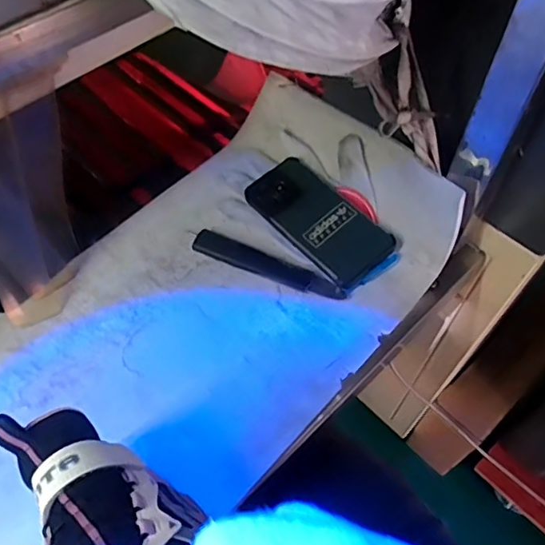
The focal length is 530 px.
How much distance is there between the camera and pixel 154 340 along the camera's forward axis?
1.696 feet

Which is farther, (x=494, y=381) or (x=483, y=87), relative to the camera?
(x=494, y=381)

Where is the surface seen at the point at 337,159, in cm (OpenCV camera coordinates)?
(7.4, -12.9, 59.6)

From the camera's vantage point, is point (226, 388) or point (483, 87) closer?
point (483, 87)

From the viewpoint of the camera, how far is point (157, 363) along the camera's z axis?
0.51m

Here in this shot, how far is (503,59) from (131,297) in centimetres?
39.6

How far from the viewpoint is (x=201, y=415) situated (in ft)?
1.57

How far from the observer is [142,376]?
1.636ft

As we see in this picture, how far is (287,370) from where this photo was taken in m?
0.50

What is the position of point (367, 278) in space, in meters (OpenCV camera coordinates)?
(0.099, 0.006, 0.543)

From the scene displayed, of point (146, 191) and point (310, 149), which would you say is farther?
point (146, 191)

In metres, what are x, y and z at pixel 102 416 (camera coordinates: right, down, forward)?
(-0.154, 0.131, 0.477)

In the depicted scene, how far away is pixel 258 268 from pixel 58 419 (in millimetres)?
265

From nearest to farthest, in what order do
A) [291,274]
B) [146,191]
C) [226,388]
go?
[226,388] < [291,274] < [146,191]

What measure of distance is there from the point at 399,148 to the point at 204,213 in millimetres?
224

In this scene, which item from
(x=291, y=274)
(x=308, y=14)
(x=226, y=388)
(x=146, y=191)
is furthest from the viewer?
(x=146, y=191)

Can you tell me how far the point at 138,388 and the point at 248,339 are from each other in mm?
114

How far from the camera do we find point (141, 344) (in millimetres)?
515

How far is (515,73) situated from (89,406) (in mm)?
447

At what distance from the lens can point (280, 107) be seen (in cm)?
63.1

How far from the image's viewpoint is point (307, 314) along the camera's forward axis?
1.728 ft

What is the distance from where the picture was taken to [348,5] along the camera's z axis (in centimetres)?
30.6
